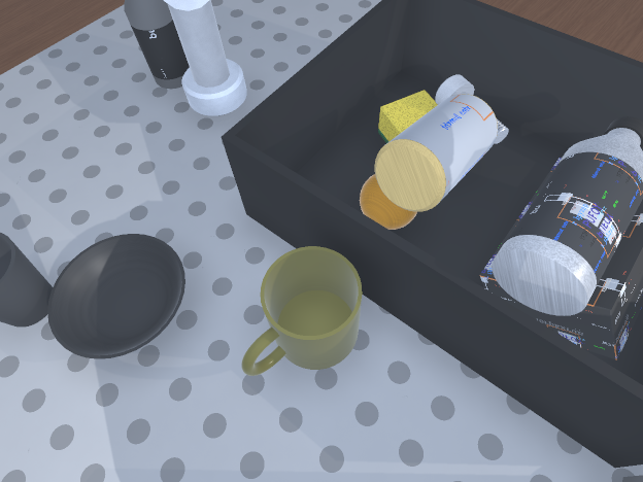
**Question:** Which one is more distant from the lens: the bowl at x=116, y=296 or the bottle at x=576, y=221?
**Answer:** the bowl

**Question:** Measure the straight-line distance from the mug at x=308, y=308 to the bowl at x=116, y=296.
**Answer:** about 7.5 inches

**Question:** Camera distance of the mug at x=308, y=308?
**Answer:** about 16.7 inches

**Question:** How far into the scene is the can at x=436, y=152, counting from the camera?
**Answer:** about 13.7 inches

